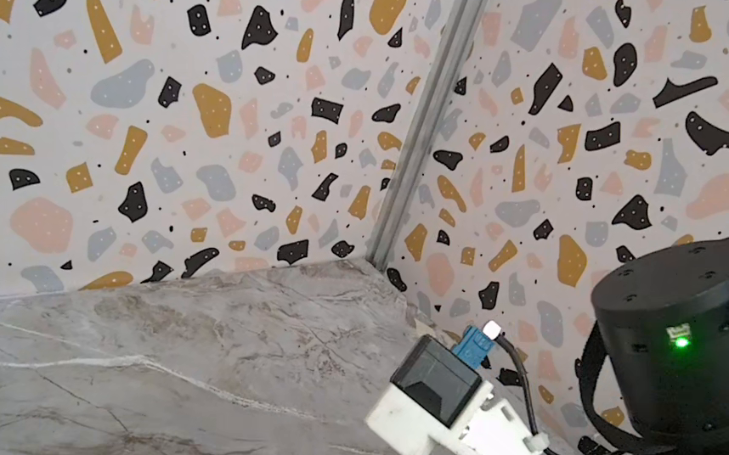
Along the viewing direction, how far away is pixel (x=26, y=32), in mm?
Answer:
Roughly 513 millimeters
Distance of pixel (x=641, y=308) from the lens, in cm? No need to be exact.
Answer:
Roughly 21 centimeters
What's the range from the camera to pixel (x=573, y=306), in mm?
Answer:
Roughly 741 millimeters
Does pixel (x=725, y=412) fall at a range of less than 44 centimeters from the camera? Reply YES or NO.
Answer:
YES
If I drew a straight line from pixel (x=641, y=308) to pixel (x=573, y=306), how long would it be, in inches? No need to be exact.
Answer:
Roughly 22 inches
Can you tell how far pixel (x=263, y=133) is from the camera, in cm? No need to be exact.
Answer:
Roughly 71 centimeters
